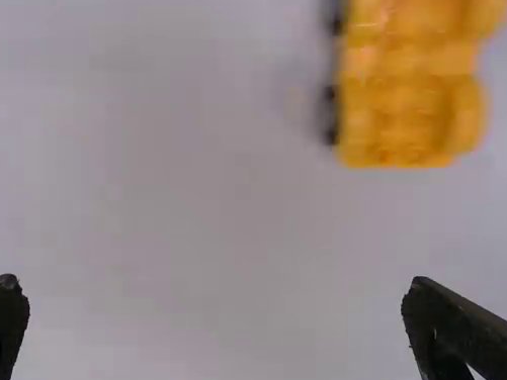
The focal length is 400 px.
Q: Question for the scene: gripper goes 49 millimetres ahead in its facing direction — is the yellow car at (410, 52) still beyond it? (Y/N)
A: Y
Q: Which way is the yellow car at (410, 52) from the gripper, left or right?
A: Right
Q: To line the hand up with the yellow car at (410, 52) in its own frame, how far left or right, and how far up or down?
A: Right: 74 millimetres / up: 43 millimetres
